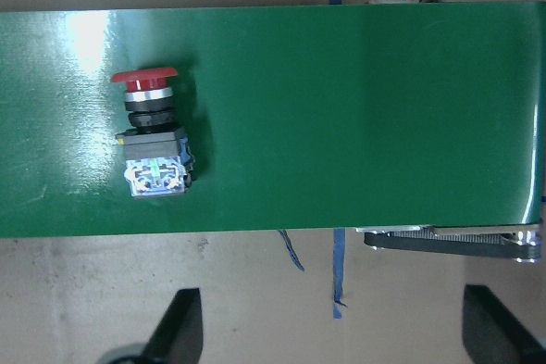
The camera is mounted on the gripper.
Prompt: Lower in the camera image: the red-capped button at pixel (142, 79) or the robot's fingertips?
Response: the robot's fingertips

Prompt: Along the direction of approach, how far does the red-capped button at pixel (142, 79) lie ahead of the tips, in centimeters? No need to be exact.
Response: 12 cm

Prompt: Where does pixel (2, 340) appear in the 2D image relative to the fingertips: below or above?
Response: below

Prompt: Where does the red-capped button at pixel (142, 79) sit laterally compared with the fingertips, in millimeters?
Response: 108 mm to the left

